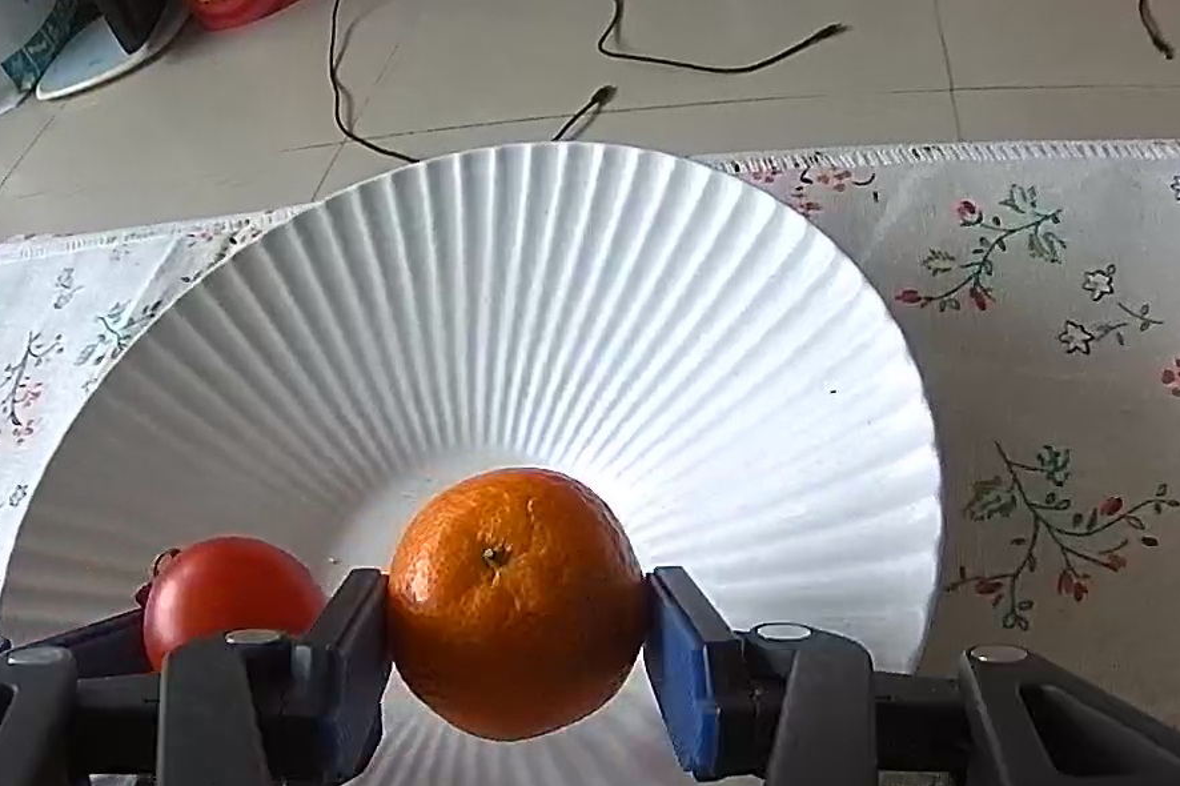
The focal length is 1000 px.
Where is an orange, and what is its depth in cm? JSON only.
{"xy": [514, 604], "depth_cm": 12.4}
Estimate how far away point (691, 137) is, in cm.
82.1
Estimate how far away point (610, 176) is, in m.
0.237
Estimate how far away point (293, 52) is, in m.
1.142
